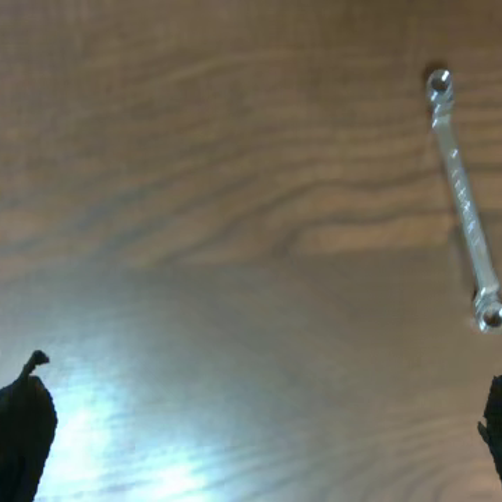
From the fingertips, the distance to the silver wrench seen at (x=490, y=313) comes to 24 centimetres.
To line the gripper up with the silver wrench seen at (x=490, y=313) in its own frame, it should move 14 centimetres right and 9 centimetres down.
